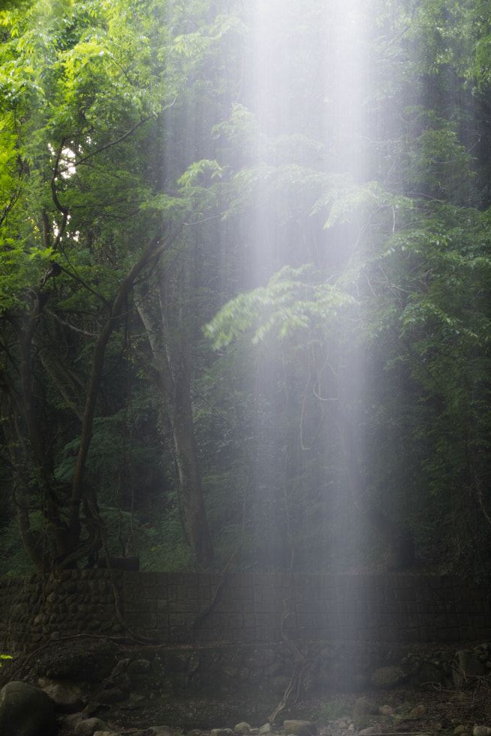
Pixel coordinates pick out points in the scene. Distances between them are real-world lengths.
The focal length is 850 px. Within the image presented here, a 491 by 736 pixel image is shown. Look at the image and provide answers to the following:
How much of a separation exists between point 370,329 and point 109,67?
4.99 metres

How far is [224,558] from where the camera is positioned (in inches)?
758

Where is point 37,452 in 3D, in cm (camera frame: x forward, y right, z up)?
(1581, -382, -161)

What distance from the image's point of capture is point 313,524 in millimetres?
18354

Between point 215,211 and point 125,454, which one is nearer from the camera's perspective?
point 215,211

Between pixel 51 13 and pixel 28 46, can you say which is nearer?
pixel 51 13

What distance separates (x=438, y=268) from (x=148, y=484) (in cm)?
1435

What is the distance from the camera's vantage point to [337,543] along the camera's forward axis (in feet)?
56.5

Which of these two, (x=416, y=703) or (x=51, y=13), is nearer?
(x=51, y=13)

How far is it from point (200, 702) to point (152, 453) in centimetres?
1115

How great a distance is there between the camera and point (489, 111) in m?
18.4

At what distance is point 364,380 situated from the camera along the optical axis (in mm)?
14940

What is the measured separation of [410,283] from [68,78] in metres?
5.45

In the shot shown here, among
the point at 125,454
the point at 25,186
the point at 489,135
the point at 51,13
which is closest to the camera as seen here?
the point at 51,13

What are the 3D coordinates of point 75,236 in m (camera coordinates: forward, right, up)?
(15.49, -2.96, 2.24)

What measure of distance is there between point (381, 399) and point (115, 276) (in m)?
5.33

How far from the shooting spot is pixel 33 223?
13.9 m

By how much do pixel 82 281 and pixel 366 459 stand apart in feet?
20.5

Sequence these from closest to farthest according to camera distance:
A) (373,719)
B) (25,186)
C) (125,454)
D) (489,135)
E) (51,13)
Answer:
(51,13), (373,719), (25,186), (489,135), (125,454)

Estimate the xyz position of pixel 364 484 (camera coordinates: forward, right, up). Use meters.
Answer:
(16.58, 2.38, -2.34)

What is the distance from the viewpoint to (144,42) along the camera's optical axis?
12.1 m

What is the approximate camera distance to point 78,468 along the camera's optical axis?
49.2 feet

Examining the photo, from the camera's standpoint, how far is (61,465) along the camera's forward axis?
2214 cm
